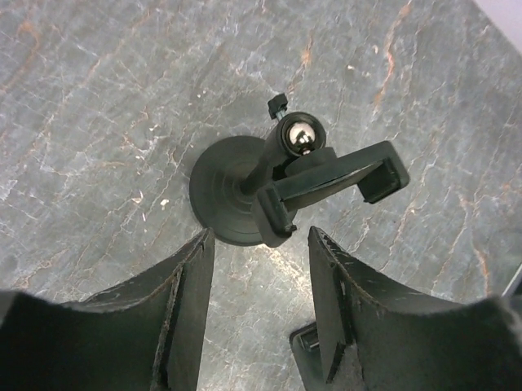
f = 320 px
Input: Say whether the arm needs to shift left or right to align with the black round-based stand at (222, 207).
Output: left
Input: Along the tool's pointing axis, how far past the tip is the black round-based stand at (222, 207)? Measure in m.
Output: 0.108
